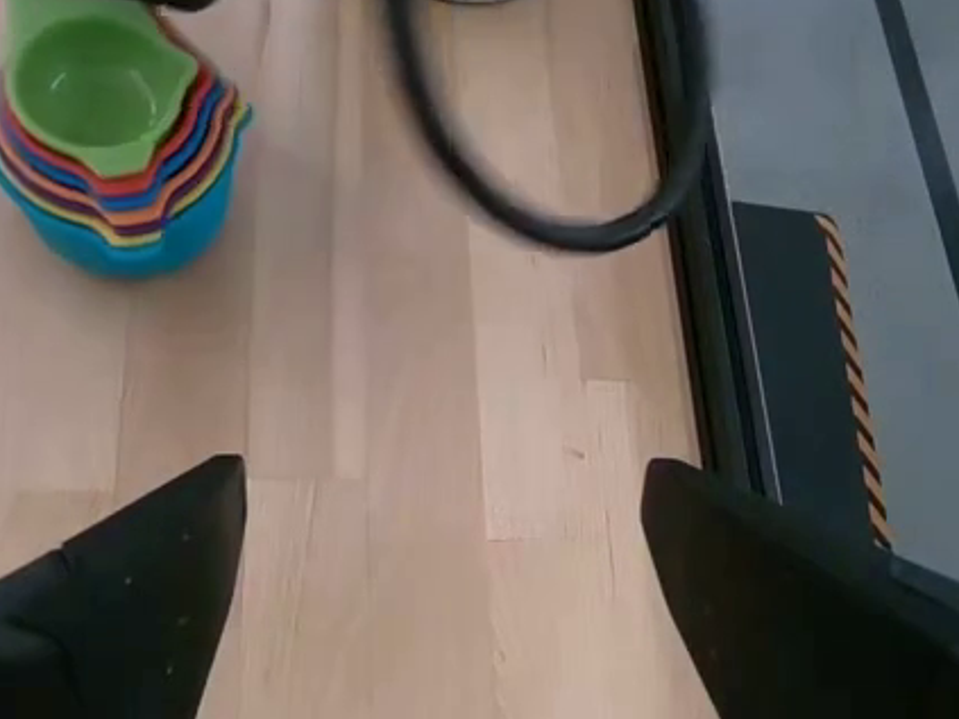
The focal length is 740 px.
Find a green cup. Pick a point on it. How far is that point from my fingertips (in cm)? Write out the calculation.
Where the fingertips would meet: pixel (447, 491), depth ≈ 10.9 cm
Green cup: pixel (98, 80), depth ≈ 24.4 cm
Forward = object depth - fingertip depth = 24.4 - 10.9 = 13.5 cm
Right of the fingertips ≈ -10.3 cm
Down from the fingertips ≈ -11.4 cm
Distance = √(forward² + right² + down²) = √(13.5² + (-10.3)² + (-11.4)²) = 20.5 cm
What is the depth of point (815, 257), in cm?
127.4
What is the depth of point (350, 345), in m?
0.301
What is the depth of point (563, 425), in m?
0.306
